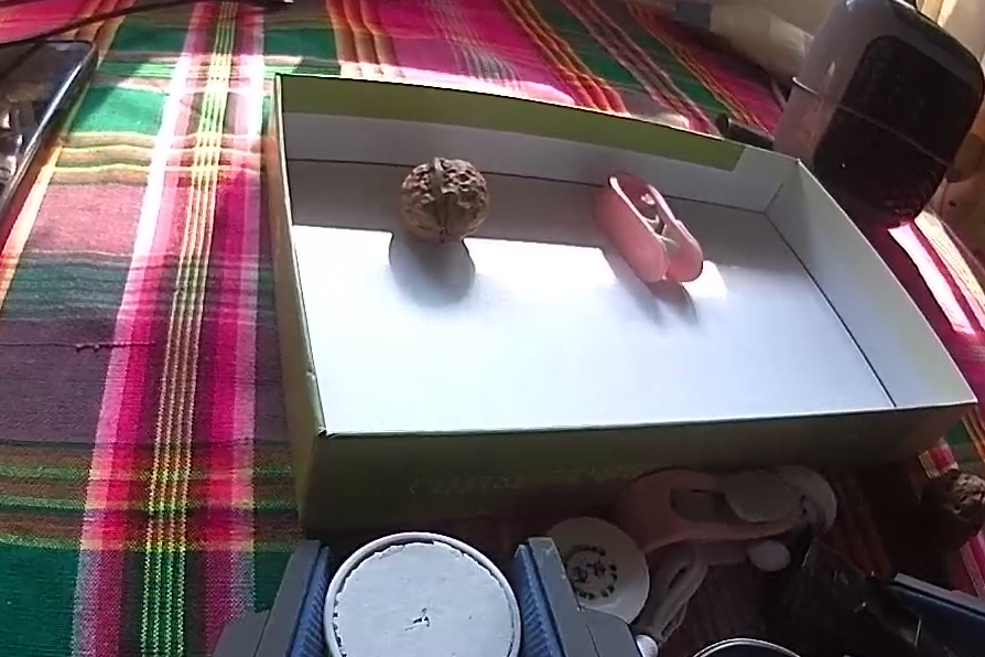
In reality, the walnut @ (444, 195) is 27 millimetres wide.
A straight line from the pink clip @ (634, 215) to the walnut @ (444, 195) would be 76 millimetres long.
